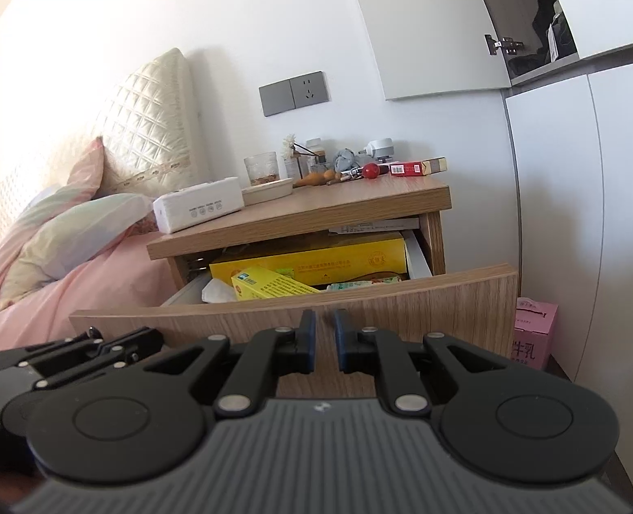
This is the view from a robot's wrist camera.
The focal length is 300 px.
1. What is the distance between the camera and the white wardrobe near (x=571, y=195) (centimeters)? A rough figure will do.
43 centimeters
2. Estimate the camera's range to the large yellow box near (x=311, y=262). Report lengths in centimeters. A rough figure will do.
37 centimeters
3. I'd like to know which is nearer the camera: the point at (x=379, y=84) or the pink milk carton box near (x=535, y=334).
the pink milk carton box near (x=535, y=334)
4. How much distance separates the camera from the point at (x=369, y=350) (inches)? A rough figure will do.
4 inches
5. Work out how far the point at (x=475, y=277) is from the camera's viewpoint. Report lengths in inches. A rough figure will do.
5 inches
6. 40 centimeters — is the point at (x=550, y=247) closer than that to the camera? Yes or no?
no
